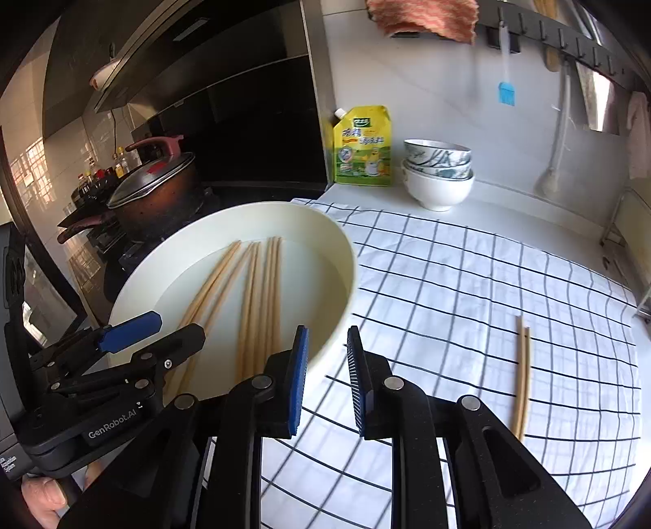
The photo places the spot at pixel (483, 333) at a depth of 0.232 m.
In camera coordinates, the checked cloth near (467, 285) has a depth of 0.283 m.
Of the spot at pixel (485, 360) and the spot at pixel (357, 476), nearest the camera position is the spot at pixel (357, 476).
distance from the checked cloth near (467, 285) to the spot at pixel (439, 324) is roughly 0.077 m
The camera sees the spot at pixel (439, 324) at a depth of 0.250 m.
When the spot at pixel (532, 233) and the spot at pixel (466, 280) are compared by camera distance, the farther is the spot at pixel (532, 233).
